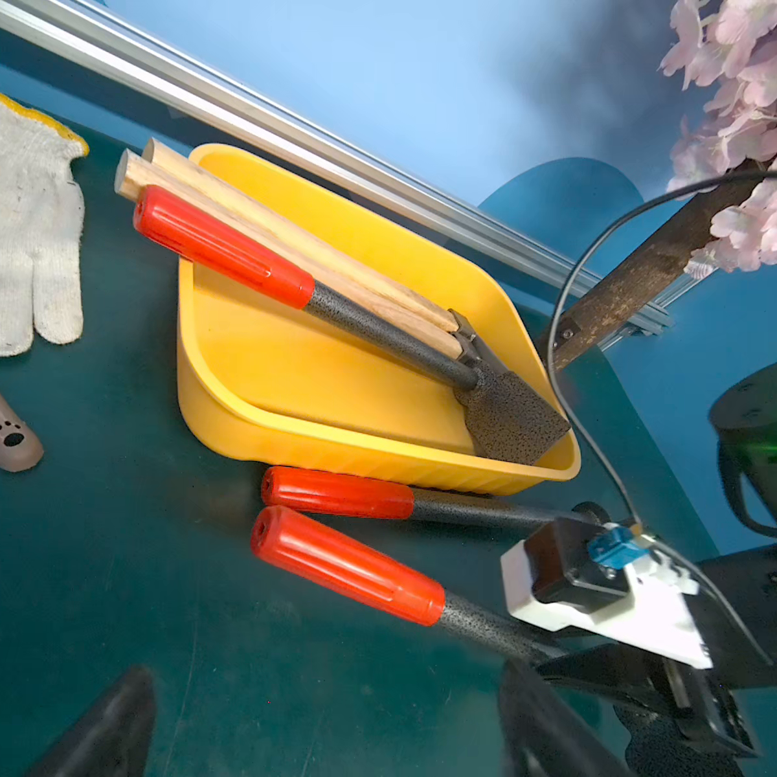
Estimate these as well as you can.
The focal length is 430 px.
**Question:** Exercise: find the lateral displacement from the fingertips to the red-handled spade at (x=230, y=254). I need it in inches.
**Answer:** Left 2.1 inches

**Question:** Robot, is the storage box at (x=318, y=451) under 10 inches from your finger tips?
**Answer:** Yes

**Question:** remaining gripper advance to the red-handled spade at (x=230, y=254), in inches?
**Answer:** Approximately 7.9 inches

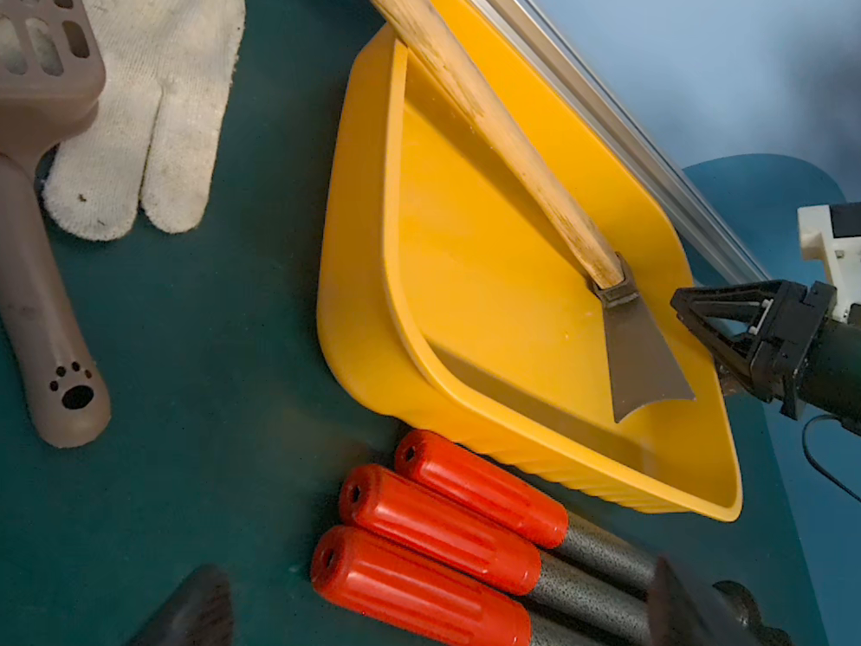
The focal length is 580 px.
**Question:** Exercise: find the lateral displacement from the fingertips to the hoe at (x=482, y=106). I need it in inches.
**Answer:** Right 0.9 inches

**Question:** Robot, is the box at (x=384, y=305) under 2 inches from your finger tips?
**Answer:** No

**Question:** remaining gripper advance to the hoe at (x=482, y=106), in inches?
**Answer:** Approximately 9.6 inches

